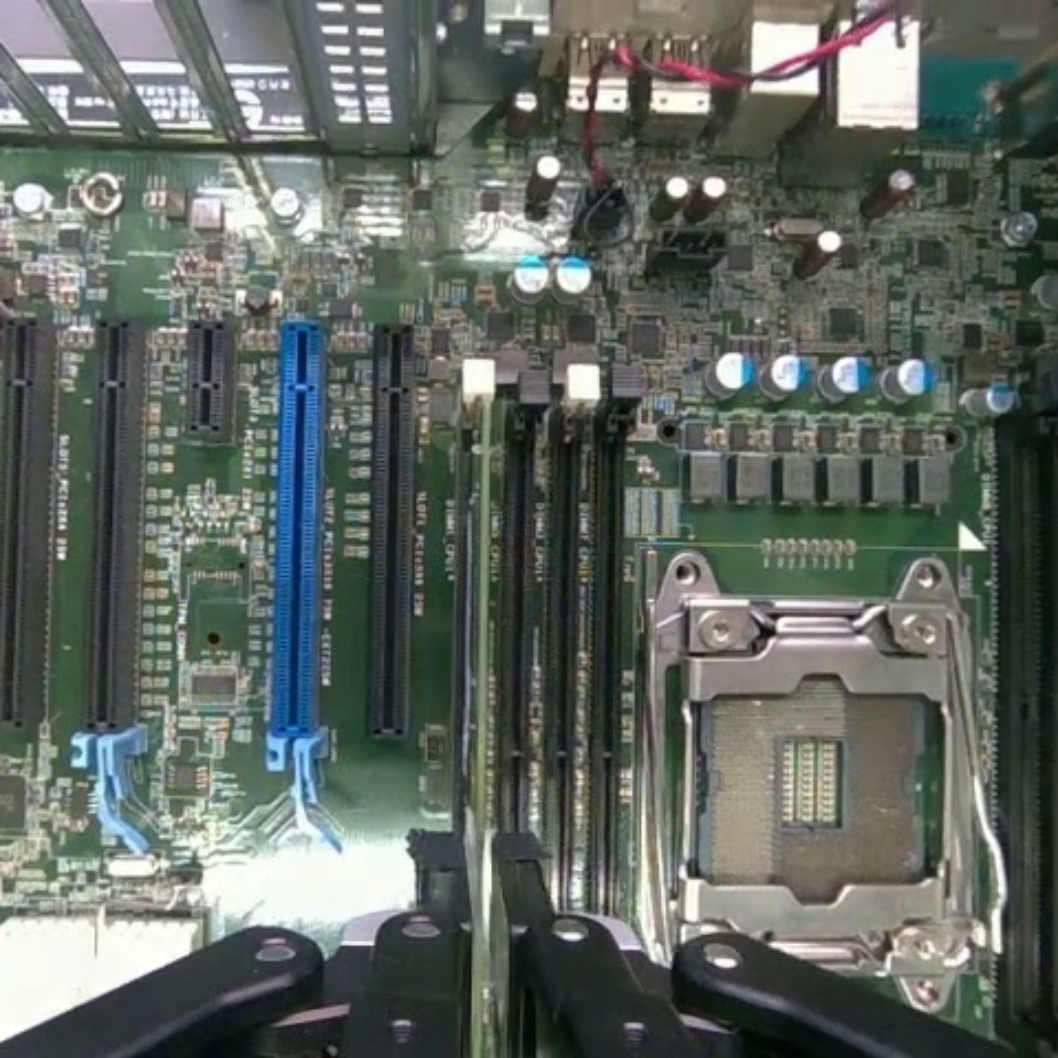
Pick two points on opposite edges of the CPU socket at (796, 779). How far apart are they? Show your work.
Physical size: about 7.8 cm
Edge pixels: (637, 774), (985, 787)
Size in the image = sqrt((985 - 637)^2 + (787 - 774)^2) = 348 px
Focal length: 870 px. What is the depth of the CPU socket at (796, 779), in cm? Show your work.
Depth = focal length * physical size / size in the image = 870 * 7.8 / 348 = 19.5 cm
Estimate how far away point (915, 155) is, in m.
0.202
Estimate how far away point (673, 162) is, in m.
0.200
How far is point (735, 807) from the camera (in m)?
0.194
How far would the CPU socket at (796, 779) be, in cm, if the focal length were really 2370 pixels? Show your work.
Depth = focal length * physical size / size in the image = 2370 * 7.8 / 348 = 53.1 cm
